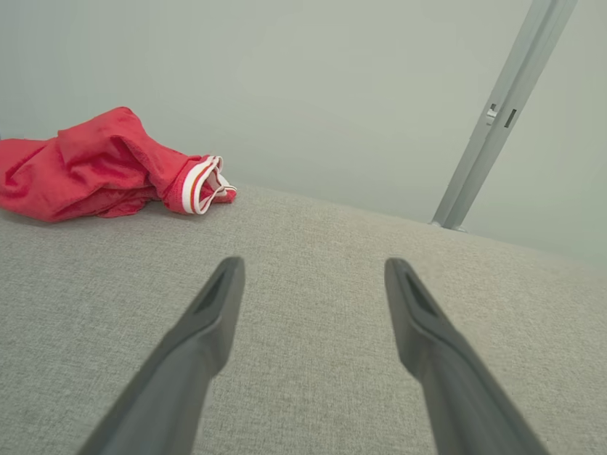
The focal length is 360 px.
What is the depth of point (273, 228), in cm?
36.0
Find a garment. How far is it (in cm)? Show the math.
Location: (92, 167)
Endpoints: (102, 113), (107, 217)
Span in the image = sqrt((107 - 102)^2 + (217 - 113)^2) = 104 px
Actual span: about 9.0 cm
Distance = focal length * actual span / span in the image = 360 * 9.0 / 104 = 31.2 cm
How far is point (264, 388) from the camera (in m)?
0.21
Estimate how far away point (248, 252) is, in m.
0.32
